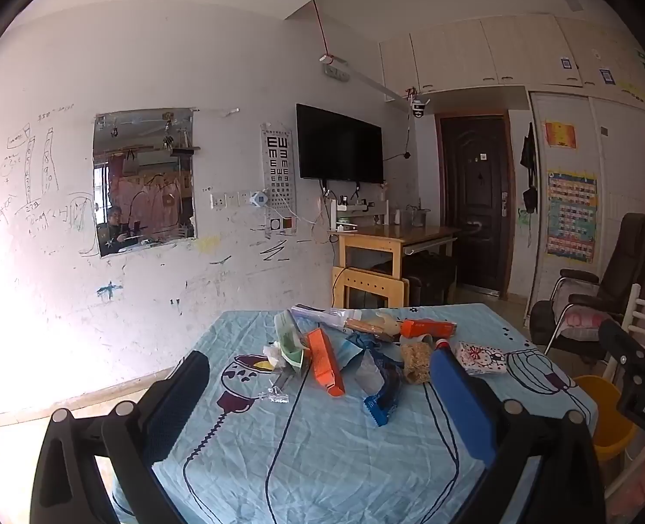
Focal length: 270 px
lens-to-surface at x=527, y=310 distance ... 1.75 meters
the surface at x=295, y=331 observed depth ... 0.37 meters
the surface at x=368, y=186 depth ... 2.29 meters
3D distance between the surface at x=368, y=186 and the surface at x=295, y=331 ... 2.12 meters
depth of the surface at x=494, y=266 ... 2.46 meters
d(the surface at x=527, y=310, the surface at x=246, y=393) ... 2.36 meters
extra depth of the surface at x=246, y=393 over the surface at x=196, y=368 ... 0.20 meters
